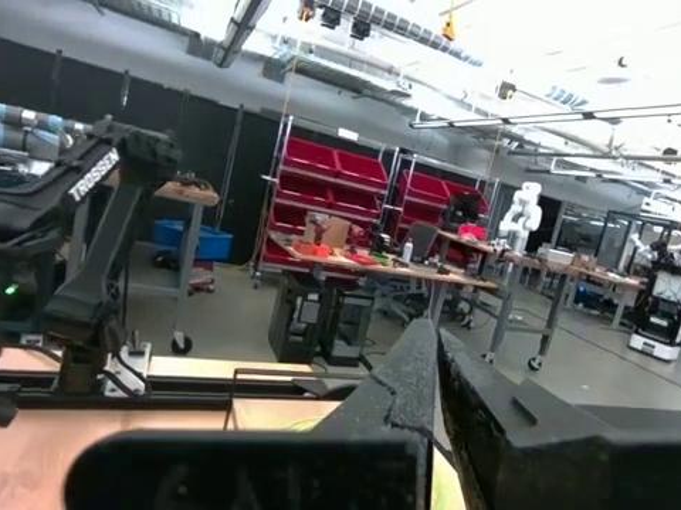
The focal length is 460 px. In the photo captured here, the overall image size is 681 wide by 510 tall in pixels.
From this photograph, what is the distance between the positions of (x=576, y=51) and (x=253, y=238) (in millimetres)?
3446

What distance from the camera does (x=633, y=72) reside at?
3891 millimetres

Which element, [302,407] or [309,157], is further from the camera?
[309,157]

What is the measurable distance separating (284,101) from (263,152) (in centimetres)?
84.3

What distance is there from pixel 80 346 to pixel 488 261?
11.089 feet

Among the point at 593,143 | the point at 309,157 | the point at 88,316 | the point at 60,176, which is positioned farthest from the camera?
the point at 593,143

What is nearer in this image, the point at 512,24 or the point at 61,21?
the point at 512,24

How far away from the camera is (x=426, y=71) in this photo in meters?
4.71

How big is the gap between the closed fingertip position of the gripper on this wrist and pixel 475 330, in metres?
4.22

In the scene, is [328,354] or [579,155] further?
[579,155]

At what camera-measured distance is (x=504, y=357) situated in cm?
372.0

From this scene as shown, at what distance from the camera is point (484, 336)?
3954 millimetres

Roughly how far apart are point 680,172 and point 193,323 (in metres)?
5.37

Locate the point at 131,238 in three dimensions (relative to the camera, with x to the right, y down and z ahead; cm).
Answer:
(-30.2, -2.4, 69.7)

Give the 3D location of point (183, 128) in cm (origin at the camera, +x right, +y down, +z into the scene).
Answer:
(-146.7, -119.9, 449.0)

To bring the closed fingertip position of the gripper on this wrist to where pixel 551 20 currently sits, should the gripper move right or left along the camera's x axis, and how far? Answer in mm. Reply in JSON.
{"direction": "right", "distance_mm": 1674}

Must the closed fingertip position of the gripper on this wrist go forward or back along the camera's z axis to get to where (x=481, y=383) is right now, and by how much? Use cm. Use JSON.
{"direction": "back", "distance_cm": 3.6}

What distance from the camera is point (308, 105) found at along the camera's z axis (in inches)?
203.23

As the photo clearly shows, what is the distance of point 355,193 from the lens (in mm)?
4547

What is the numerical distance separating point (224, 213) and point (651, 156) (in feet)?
15.02

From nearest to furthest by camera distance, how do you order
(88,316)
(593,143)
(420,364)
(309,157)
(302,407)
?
(420,364)
(302,407)
(88,316)
(309,157)
(593,143)

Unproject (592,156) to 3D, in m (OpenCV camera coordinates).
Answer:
(2.962, -1.161, 5.133)

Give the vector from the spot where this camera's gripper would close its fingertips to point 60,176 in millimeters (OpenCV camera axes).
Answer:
(-340, -109, 447)

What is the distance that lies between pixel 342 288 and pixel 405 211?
1.81 meters

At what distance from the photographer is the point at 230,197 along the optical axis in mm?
4603

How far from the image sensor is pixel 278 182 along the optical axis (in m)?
4.35

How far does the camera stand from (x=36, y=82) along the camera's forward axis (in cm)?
396.6
